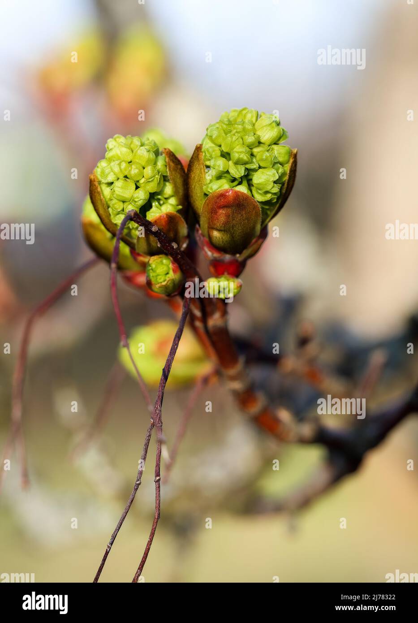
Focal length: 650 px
I want to know how far the reddish twig seen at (159, 430) is from the camera.
7.3cm.
Say the depth of the small green bud seen at (137, 181).
7.6cm.
What distance is the surface at (269, 145) from the camera at?
7.6cm.
So is the surface at (230, 170) further from the camera than 3cm, would you say? Return a boolean.
True
How far back from the lens is the surface at (221, 232)?
7.7cm.
Find the real distance, not the image one, between the reddish twig seen at (159, 430) and the small green bud seen at (137, 181).
2.9cm.
